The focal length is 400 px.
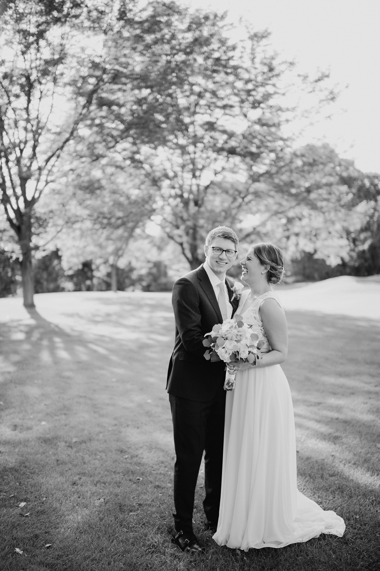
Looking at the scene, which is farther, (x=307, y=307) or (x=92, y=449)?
(x=307, y=307)

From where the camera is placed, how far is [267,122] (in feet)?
52.6

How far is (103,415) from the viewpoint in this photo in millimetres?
6867

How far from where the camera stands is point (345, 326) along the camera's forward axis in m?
16.0

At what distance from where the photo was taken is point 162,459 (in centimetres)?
531

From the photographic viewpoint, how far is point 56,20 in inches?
409

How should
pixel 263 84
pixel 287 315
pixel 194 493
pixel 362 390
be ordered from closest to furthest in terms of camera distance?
1. pixel 194 493
2. pixel 362 390
3. pixel 263 84
4. pixel 287 315

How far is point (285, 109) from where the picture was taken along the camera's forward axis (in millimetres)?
16062

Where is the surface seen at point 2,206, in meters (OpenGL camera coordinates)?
(-7.73, 3.28, -16.38)

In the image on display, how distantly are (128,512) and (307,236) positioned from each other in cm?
1777

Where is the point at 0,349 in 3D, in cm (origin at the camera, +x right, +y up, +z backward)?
(-537, -182, -1124)

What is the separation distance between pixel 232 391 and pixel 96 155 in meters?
13.0

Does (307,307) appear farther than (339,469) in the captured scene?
Yes

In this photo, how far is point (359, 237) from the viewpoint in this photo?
43.6 metres

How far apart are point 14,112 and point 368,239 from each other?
39593 millimetres

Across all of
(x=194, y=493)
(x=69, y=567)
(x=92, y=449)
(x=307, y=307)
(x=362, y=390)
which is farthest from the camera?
(x=307, y=307)

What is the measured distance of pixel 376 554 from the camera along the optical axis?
352 cm

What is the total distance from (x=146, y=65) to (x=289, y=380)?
33.4 feet

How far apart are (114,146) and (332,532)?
45.5 feet

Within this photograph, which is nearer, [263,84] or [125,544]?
[125,544]

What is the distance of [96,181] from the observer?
16203 millimetres

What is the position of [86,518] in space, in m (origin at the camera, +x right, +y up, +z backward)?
(-1.05, -2.36, -4.03)

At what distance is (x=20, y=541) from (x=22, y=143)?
13.0 meters
